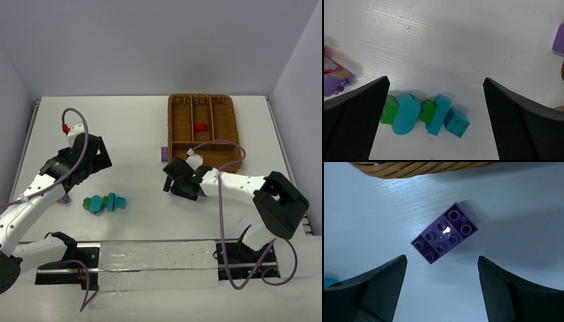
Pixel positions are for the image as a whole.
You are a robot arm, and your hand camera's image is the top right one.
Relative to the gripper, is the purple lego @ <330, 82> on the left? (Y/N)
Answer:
Y.
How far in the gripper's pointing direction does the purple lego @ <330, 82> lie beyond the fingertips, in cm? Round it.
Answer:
4 centimeters.
